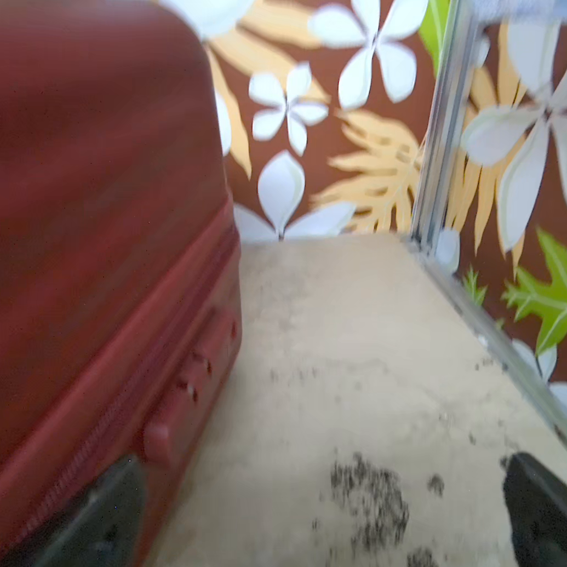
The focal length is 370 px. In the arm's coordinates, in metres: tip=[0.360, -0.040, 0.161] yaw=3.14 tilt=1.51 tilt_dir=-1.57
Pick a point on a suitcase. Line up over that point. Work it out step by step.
Suitcase: at (19, 298)
Where the gripper would land: below the picture
Offset right in the picture ≈ -0.090 m
Offset up in the picture ≈ 0.030 m
Picture right, in the arm's axes = (cos(yaw), sin(yaw)) = (cos(3.14), sin(3.14)) = (-1.000, 0.002)
Picture up, in the arm's axes = (-sin(yaw), cos(yaw)) = (-0.002, -1.000)
Move = offset right · picture right + offset up · picture up = -0.090 · (-1.000, 0.002) + 0.030 · (-0.002, -1.000) = (0.090, -0.030) m
Goal = tip + move = (0.360, -0.040) + (0.090, -0.030) = (0.450, -0.070) m
Distance to move = √(0.090² + (-0.030)²) = 0.095 m
Lined up before moving (within 0.02 m)? 0.095 ≥ 0.02, so no
